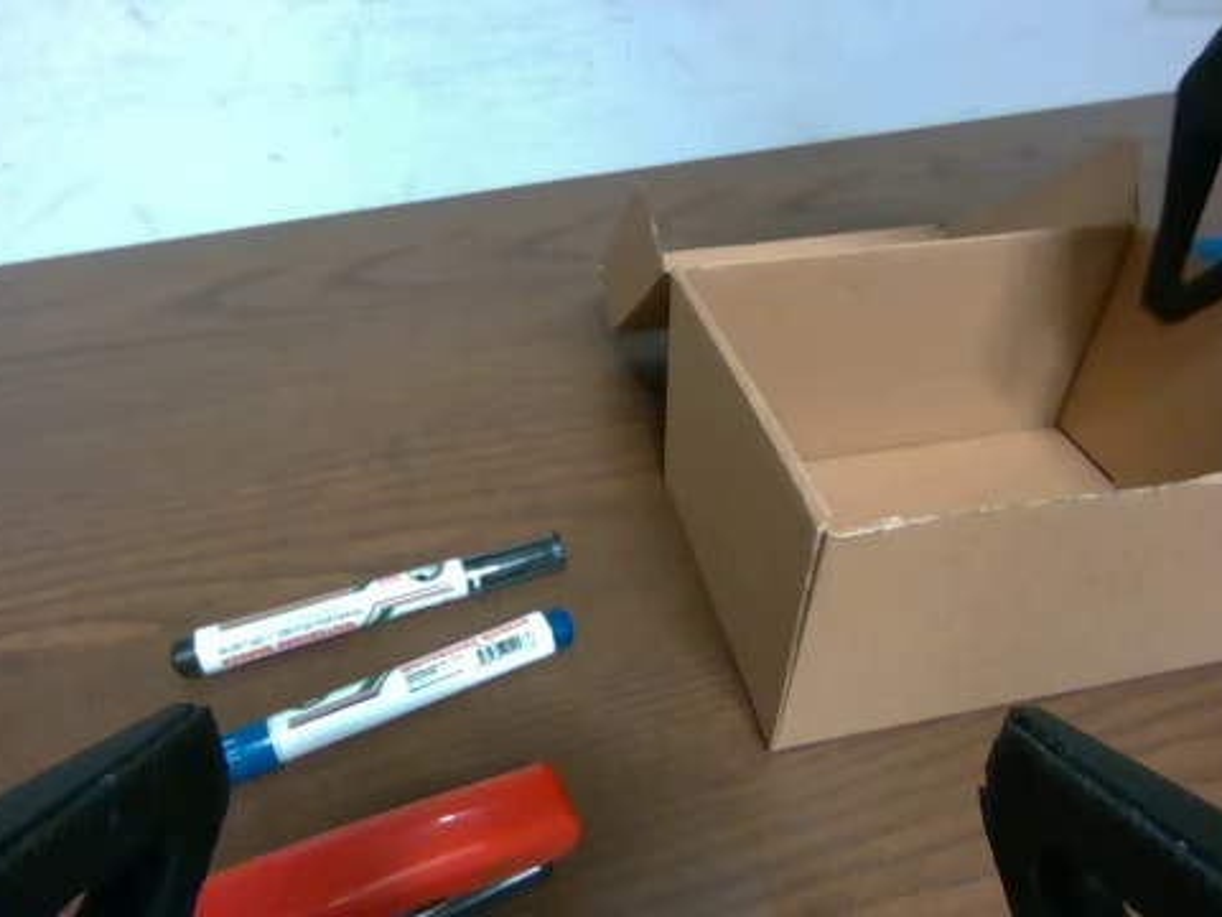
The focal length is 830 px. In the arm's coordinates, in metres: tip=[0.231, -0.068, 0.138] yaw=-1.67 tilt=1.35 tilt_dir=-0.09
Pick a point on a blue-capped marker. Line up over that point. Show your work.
Blue-capped marker: at (518, 645)
Spot straight below the gripper: below the picture
Gap right in the picture ≈ -0.028 m
Gap up in the picture ≈ 0.124 m
Picture right, in the arm's axes = (cos(yaw), sin(yaw)) = (cos(-1.67), sin(-1.67)) = (-0.099, -0.995)
Picture up, in the arm's axes = (-sin(yaw), cos(yaw)) = (0.995, -0.099)
Move = gap right * picture right + gap up * picture up = -0.028 * (-0.099, -0.995) + 0.124 * (0.995, -0.099) = (0.126, 0.016) m
Goal = tip + move = (0.231, -0.068) + (0.126, 0.016) = (0.357, -0.052) m
Length of the move = sqrt(0.126^2 + 0.016^2) = 0.127 m
Already lined up (within 0.02 m)? 0.127 >= 0.02, so no
